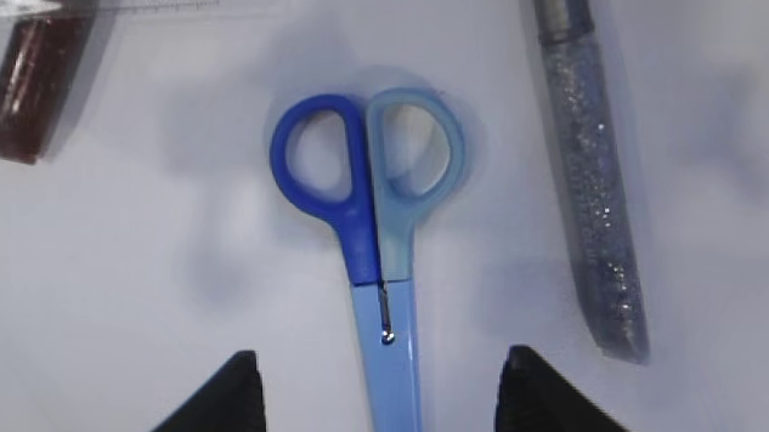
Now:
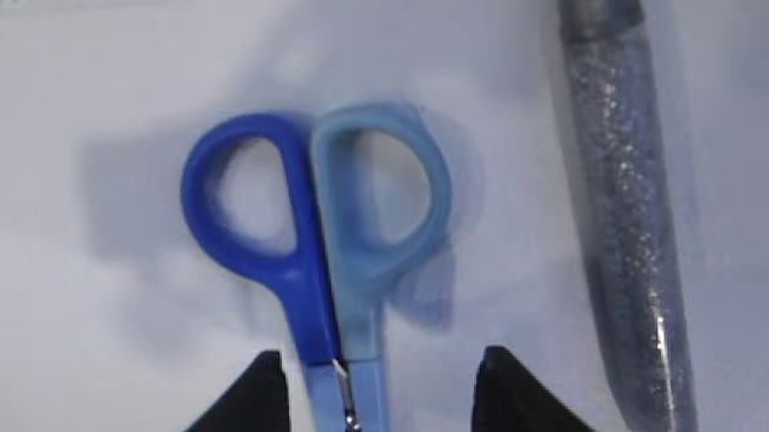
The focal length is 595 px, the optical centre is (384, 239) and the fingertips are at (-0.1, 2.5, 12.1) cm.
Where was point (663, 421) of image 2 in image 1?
[621, 327]
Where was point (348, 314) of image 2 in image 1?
[388, 243]
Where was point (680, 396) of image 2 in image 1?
[634, 306]
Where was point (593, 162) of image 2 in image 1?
[563, 127]
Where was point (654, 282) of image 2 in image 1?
[609, 216]
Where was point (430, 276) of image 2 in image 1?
[447, 219]
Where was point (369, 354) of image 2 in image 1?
[403, 276]
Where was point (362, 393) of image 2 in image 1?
[396, 308]
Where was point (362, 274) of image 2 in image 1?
[399, 213]
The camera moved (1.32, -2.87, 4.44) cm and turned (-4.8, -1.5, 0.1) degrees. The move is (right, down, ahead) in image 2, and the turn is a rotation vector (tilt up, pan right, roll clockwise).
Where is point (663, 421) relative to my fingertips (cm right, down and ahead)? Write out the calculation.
Match in image 1: (621, 327)
Lens distortion: small
Without the rotation = (621, 327) rotated by (4.8, 1.5, -0.1) degrees = (637, 277)
Disparity in y = 277 - 421 = -144 px
Pixels from centre = 277 - 239 = 38 px
Depth = (focal length · move down - pixels from centre · move ahead) / disparity = (595 · (-2.87) - 38 · 4.44) / (-144) = (-1707.65 - 168.72) / (-144) = -1876.37 / (-144) = 13.0 cm
Right of the camera = (x - centre x) · depth / focal length = (663 - 384) · 13.0 / 595 = 6.1 cm
Down from the camera = (y - centre y) · depth / focal length = (421 - 239) · 13.0 / 595 = 4.0 cm
From the fingertips = (right, down, depth) - fingertips = (6.1, 4.0, 13.0) - (-0.1, 2.5, 12.1) = (6.2, 1.5, 0.9) cm
Between the fingers? no
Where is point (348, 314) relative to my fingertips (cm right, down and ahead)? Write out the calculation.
Match in image 1: (388, 243)
Lens distortion: small
Without the rotation = (388, 243) rotated by (4.8, 1.5, -0.1) degrees = (404, 193)
Disparity in y = 193 - 314 = -121 px
Pixels from centre = 193 - 239 = -46 px
Depth = (focal length · move down - pixels from centre · move ahead) / disparity = (595 · (-2.87) - (-46) · 4.44) / (-121) = (-1707.65 - (-204.24)) / (-121) = -1503.41 / (-121) = 12.4 cm
Right of the camera = (x - centre x) · depth / focal length = (348 - 384) · 12.4 / 595 = -0.8 cm
Down from the camera = (y - centre y) · depth / focal length = (314 - 239) · 12.4 / 595 = 1.6 cm
From the fingertips = (right, down, depth) - fingertips = (-0.8, 1.6, 12.4) - (-0.1, 2.5, 12.1) = (-0.7, -0.9, 0.3) cm
Between the fingers? maybe
